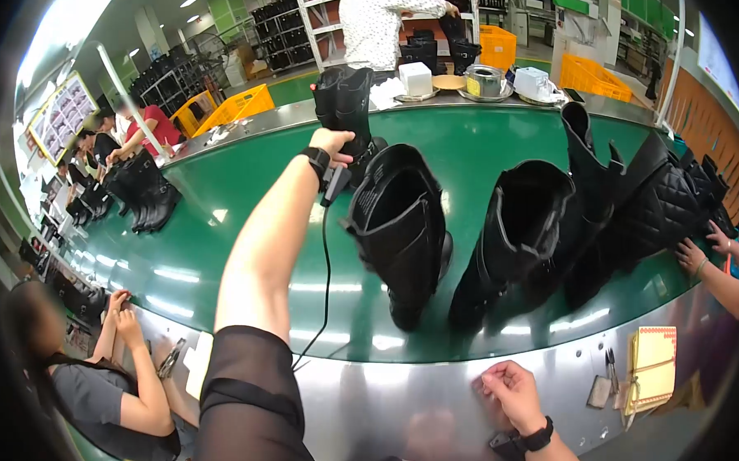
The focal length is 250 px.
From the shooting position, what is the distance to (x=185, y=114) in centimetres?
220.2

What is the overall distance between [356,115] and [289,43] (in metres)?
4.835

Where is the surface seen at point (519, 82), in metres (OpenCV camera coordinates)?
(0.609, -0.599, 0.759)

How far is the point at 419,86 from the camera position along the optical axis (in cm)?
82.8

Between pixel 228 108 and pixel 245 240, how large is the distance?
78.62 inches

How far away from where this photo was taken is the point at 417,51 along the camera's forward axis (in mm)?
957

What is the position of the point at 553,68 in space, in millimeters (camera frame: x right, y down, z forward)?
(1722, -1498, 1510)

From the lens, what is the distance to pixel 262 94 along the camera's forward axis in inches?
58.53

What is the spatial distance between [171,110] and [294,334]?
385.2 cm

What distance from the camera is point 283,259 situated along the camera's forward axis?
0.269 meters

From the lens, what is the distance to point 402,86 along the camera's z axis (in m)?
0.887

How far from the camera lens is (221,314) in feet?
0.674

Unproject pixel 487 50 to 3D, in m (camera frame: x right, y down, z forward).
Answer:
(1.145, -1.736, 1.784)

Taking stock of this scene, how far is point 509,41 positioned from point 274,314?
108.76 inches

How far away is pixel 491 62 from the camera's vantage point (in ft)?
6.274

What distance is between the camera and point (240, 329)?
19.4 cm
